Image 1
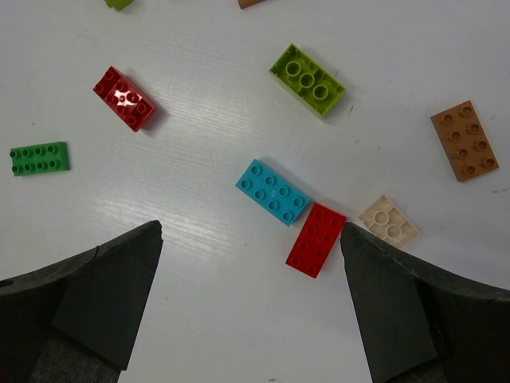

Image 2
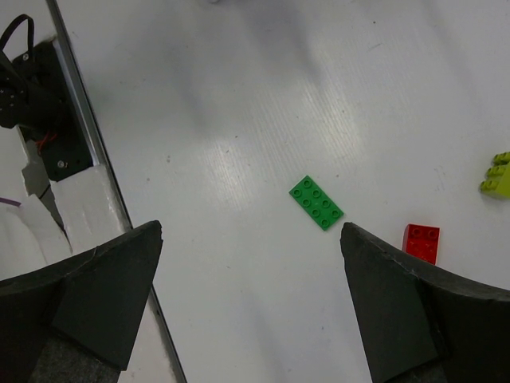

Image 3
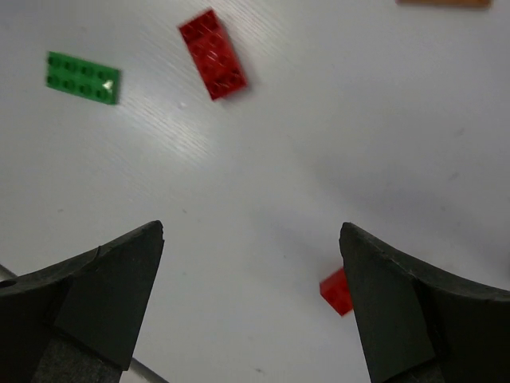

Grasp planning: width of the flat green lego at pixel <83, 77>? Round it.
0.03 m
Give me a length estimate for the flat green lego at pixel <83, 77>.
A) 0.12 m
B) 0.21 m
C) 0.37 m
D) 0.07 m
D)
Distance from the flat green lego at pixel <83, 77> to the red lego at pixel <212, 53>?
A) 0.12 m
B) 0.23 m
A)
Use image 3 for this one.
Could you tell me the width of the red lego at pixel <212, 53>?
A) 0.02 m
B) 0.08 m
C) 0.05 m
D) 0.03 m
D)
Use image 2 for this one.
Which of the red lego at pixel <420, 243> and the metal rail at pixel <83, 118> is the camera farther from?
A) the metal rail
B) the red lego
A)
